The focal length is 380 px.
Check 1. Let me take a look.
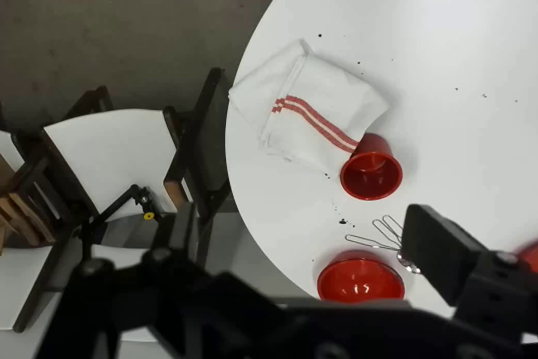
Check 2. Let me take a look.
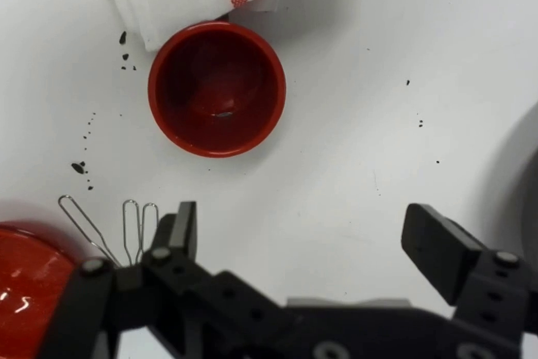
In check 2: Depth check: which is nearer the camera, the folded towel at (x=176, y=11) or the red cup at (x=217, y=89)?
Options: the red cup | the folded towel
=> the folded towel
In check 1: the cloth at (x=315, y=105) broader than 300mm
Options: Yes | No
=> No
